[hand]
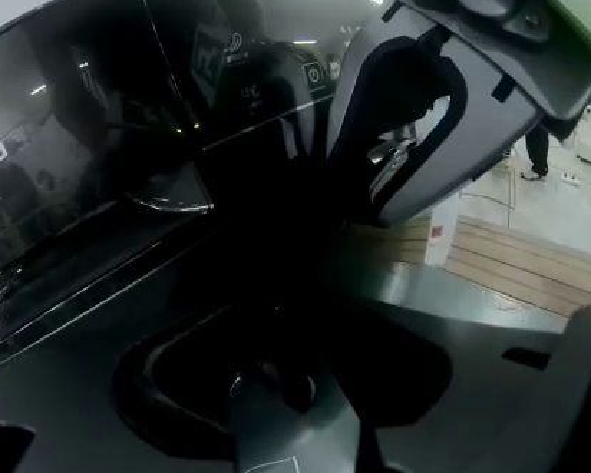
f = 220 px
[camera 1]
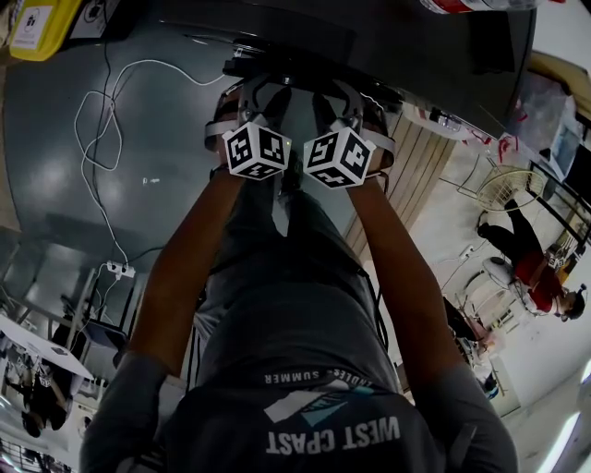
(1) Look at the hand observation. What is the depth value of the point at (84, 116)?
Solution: 6.5 cm.
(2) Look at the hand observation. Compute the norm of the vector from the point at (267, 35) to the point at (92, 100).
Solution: roughly 10.2 cm
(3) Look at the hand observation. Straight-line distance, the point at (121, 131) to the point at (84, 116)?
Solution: That's roughly 2.0 cm.
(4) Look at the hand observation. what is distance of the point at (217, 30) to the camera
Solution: Its depth is about 8.1 cm.
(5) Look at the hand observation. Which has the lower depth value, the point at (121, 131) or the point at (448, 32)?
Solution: The point at (448, 32).
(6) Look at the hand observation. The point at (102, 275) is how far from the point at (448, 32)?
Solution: My estimate is 20.2 cm.
